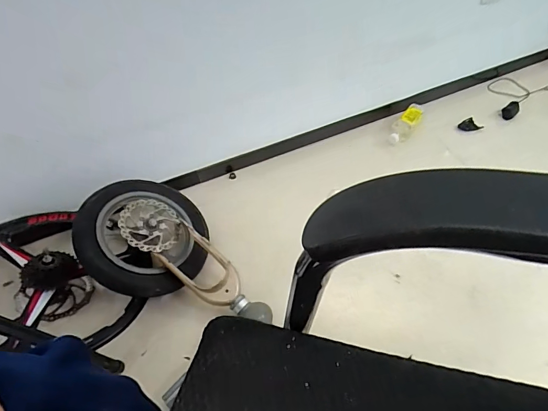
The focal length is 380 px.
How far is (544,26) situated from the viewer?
124.6 centimetres

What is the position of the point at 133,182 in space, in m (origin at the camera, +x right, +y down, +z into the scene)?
(-0.338, -0.057, 0.938)

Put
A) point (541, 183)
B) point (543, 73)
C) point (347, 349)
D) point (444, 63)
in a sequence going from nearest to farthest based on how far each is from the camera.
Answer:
point (541, 183) < point (347, 349) < point (444, 63) < point (543, 73)

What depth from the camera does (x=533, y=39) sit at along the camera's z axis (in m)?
1.265

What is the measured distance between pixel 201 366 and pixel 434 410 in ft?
0.660

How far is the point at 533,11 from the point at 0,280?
5.605ft

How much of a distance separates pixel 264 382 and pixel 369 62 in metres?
0.963

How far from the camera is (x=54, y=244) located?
3.220 ft

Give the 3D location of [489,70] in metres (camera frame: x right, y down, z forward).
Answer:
(0.745, -0.468, 1.271)

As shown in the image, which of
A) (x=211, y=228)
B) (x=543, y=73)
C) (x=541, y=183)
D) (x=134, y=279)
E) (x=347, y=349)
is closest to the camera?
(x=541, y=183)

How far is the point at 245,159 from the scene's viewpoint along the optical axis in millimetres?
1130

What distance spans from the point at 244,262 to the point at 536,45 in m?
1.266

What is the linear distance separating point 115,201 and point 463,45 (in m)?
1.088

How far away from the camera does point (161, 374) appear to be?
2.551ft

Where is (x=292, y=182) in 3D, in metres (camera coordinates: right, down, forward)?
(0.059, -0.073, 1.184)

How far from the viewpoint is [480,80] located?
50.22 inches

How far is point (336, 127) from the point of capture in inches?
46.59

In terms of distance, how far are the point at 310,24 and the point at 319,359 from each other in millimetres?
724

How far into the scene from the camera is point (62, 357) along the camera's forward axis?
1.153 feet

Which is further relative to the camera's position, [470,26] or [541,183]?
[470,26]

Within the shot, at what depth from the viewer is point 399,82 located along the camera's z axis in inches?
45.89

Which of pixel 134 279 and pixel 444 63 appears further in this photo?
pixel 444 63

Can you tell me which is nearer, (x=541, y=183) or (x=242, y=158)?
(x=541, y=183)
